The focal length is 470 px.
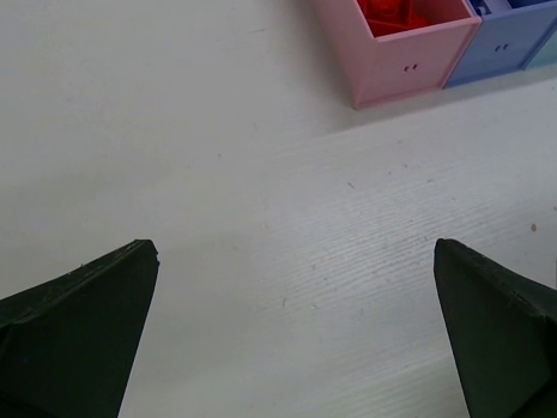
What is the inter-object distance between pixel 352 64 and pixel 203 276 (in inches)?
7.02

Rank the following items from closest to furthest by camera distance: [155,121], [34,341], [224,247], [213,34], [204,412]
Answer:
1. [34,341]
2. [204,412]
3. [224,247]
4. [155,121]
5. [213,34]

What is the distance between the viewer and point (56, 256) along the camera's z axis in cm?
30.0

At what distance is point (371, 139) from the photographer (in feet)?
1.110

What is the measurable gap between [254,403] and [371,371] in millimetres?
71

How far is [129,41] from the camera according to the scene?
36.3 cm

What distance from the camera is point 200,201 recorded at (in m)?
0.316

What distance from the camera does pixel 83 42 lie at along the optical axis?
36.1cm

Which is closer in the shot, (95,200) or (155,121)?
(95,200)

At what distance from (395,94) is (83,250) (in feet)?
0.796

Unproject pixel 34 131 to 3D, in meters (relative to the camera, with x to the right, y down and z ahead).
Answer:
(-0.168, -0.054, 0.332)

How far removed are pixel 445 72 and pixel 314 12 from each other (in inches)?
4.71

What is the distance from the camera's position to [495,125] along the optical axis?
1.136 ft

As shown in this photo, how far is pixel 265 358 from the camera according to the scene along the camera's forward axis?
0.919 feet

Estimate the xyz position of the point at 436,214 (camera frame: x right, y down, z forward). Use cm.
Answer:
(10.9, 0.4, 31.8)

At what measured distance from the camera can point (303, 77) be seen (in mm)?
356

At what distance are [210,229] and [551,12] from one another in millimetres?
272

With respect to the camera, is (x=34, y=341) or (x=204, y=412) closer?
(x=34, y=341)

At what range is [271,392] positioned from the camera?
274 millimetres

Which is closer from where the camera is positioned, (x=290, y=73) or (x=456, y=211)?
(x=456, y=211)

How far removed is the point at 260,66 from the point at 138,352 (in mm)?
219

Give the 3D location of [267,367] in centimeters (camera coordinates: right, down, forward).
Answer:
(-0.6, 9.3, 27.9)

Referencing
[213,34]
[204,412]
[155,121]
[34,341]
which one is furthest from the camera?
[213,34]
